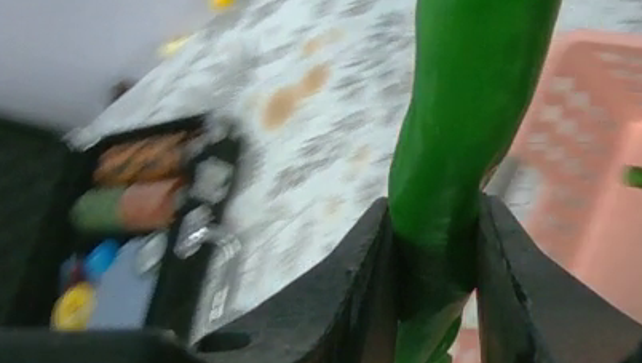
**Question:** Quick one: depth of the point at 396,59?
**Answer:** 50.5 cm.

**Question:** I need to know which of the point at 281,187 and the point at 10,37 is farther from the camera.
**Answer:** The point at 10,37.

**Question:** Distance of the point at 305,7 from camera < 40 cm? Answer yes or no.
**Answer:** No.

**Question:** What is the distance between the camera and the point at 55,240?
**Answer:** 70.4 cm.

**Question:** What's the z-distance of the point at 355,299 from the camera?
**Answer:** 9.7 cm.

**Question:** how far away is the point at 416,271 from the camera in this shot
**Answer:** 12.8 cm.

